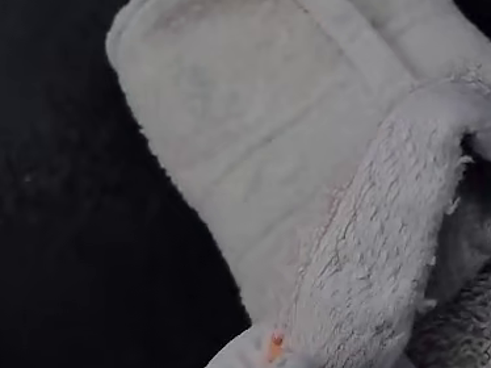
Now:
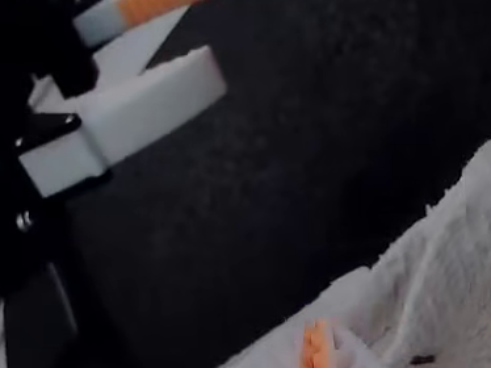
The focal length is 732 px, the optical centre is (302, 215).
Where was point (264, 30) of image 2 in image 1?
out of view
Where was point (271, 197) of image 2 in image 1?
[49, 62]
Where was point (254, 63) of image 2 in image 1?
out of view
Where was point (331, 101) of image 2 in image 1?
out of view
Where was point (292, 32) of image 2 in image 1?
out of view
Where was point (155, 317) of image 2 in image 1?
out of view
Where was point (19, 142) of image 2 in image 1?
out of view
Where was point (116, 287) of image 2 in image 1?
out of view
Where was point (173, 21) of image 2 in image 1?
out of view
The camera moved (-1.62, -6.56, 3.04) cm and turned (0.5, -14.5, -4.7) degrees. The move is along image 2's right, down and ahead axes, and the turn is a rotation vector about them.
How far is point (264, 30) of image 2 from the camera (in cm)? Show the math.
Match in image 1: out of view, so can't triangulate
Estimated depth ≈ 34.4 cm
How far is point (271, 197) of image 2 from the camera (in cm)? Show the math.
Match in image 1: (49, 62)
Lens distortion: too large to triangulate
Estimated depth ≈ 29.7 cm
